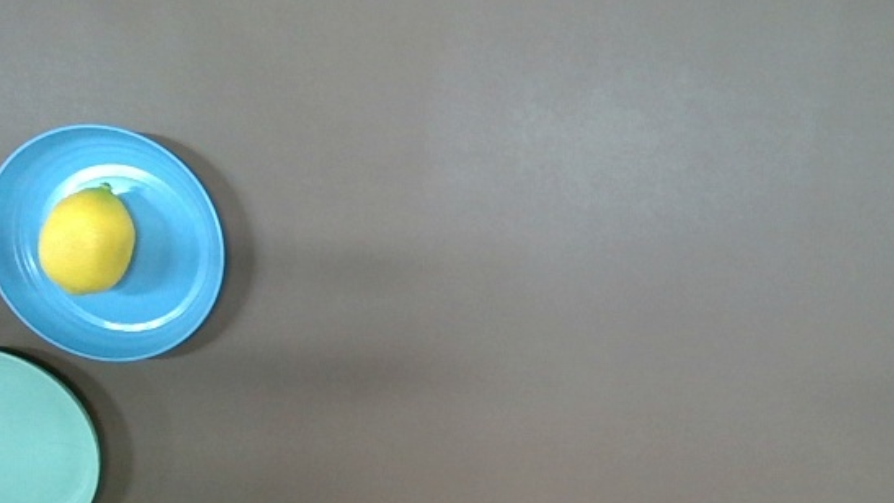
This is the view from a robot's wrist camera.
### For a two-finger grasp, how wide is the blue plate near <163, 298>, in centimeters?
20.2 centimeters wide.

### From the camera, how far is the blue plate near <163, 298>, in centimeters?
55.5 centimeters or so.

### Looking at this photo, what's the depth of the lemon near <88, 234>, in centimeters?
It's about 48.7 centimeters away.

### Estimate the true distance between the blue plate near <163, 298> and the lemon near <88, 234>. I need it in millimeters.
Around 86 millimeters, point to point.

